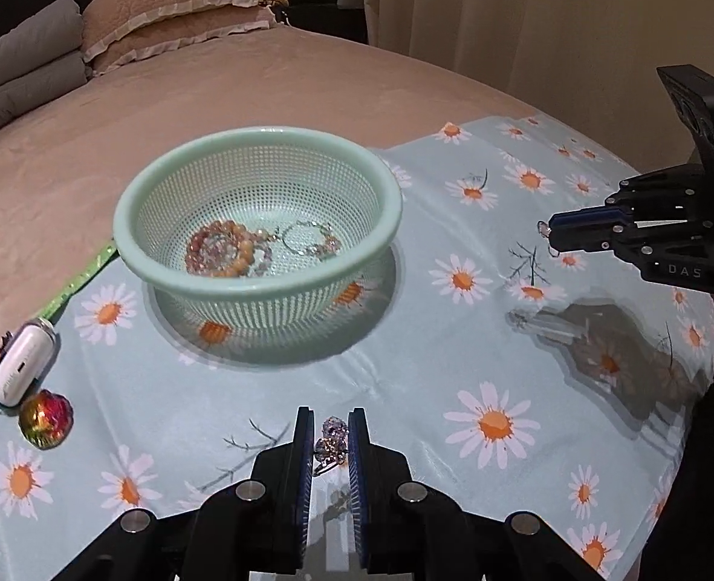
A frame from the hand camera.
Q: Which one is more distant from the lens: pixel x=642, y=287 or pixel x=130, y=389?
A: pixel x=642, y=287
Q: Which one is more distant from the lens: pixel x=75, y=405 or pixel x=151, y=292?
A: pixel x=151, y=292
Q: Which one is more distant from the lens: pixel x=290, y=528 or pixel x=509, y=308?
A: pixel x=509, y=308
